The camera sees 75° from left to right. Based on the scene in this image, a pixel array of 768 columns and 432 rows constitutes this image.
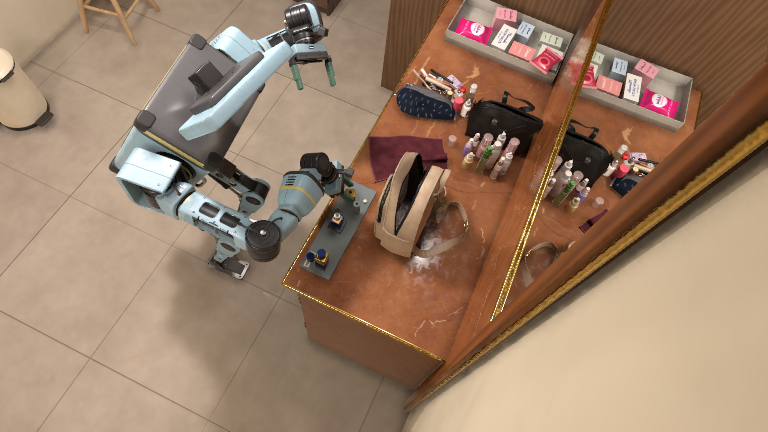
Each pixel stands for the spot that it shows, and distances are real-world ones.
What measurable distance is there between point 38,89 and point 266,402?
7.101 feet

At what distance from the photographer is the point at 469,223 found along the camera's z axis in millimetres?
1789

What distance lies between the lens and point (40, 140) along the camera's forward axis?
2.672 metres

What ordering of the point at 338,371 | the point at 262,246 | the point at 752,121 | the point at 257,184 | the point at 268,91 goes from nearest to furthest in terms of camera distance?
1. the point at 752,121
2. the point at 262,246
3. the point at 257,184
4. the point at 338,371
5. the point at 268,91

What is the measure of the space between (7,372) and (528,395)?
2372 mm

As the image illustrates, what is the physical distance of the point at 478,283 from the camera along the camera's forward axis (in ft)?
5.392

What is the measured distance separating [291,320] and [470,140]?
1.193 m

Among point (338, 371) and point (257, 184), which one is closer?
point (257, 184)

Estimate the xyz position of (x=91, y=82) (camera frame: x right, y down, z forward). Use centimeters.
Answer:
(-166.1, -75.8, 286.5)

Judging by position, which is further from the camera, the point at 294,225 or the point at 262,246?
the point at 294,225

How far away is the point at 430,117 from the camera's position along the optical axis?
1.960 m

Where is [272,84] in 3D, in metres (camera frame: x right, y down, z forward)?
(-0.656, -0.774, 2.968)

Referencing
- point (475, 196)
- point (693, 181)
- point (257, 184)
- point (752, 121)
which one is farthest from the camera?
point (257, 184)

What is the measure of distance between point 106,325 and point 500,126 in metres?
1.923

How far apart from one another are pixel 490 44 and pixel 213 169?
1354mm

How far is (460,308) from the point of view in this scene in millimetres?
1648

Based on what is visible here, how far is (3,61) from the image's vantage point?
2.419m

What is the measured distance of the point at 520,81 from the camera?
6.912 feet

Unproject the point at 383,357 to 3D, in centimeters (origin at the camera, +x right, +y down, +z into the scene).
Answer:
(-0.2, 55.2, 196.7)

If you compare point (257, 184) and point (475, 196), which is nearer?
point (475, 196)

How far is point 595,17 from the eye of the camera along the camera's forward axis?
172.0cm

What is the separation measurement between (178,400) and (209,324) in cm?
34.1

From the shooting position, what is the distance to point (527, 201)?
4.494ft
